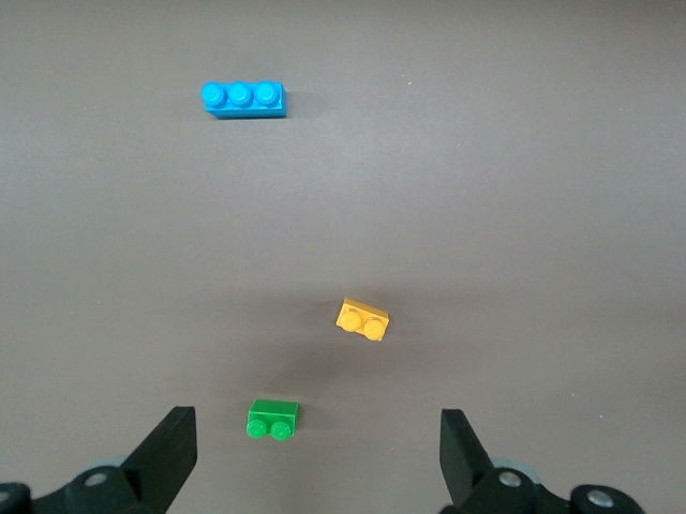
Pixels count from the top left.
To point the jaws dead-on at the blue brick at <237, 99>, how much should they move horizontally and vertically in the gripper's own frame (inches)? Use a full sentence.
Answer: For a straight-on approach to the blue brick at <237, 99>, shift the end effector 4.6 in to the left and 8.8 in up.
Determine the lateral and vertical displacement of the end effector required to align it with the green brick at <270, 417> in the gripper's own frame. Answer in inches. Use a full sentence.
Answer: In the end effector's frame, pointing the fingers straight at the green brick at <270, 417> calls for a shift of 3.6 in to the left and 6.9 in down.
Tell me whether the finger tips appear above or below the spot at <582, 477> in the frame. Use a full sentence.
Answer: In the frame, the finger tips are above the spot at <582, 477>.
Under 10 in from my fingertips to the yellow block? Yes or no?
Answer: no
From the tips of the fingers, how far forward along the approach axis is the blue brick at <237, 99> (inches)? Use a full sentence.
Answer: Measured along the approach axis, the fingertips are short of the blue brick at <237, 99> by 13.4 in.
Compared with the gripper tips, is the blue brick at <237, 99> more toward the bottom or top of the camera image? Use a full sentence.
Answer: The blue brick at <237, 99> is closer to the top edge than the gripper tips.
